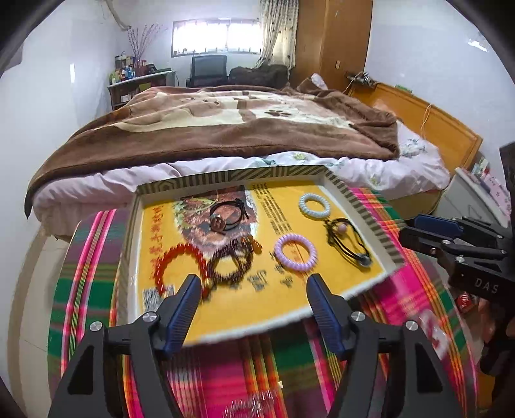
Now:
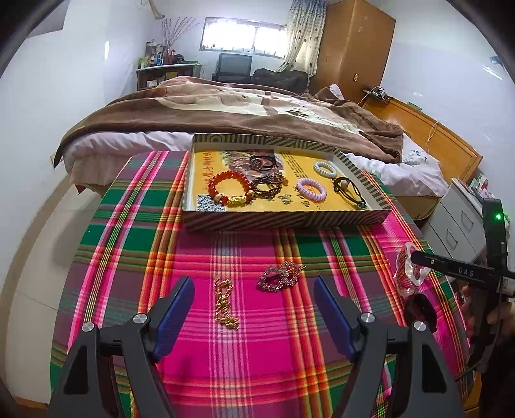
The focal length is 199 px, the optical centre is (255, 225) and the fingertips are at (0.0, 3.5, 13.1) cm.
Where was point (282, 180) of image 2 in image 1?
[252, 248]
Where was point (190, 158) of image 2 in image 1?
[133, 226]
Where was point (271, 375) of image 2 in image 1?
out of view
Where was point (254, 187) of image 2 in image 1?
[212, 272]
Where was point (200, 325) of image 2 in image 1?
out of view
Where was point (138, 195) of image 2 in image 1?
[85, 291]
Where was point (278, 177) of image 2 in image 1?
[247, 243]
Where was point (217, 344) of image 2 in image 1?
out of view
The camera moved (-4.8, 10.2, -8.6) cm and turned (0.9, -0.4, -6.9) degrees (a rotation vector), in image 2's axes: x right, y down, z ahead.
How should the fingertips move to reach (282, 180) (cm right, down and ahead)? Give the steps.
In image 1: (252, 248)
Lens distortion: small
Corrected for the turn = (252, 248) rotated by (-0.9, 0.4, 6.9) degrees = (250, 251)
Shift in y = 251 − 180 = 71 px
Pixels from centre = 251 − 225 = 26 px
Depth = (focal length × move down − pixels from centre × move ahead) ÷ shift = (199 × 10.2 − 26 × (-8.6)) ÷ 71 = (2029.8 − (-223.6)) ÷ 71 = 2253.4 ÷ 71 = 31.7 cm
Right of the camera ≈ 4.4 cm
Down from the camera ≈ -7.3 cm
Offset = (right, down, depth) − fingertips = (4.4, -7.3, 31.7) − (0.0, 3.5, 13.1) = (4.4, -10.8, 18.6) cm
Between the fingers? no
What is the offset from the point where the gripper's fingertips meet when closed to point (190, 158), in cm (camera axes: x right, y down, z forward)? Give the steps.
In image 1: (133, 226)
Lens distortion: too large to triangulate
Depth ≈ 29.2 cm
Right of the camera ≈ -10.4 cm
Down from the camera ≈ -10.7 cm
Offset = (right, down, depth) − fingertips = (-10.4, -10.7, 29.2) − (0.0, 3.5, 13.1) = (-10.4, -14.2, 16.1) cm
Between the fingers? no
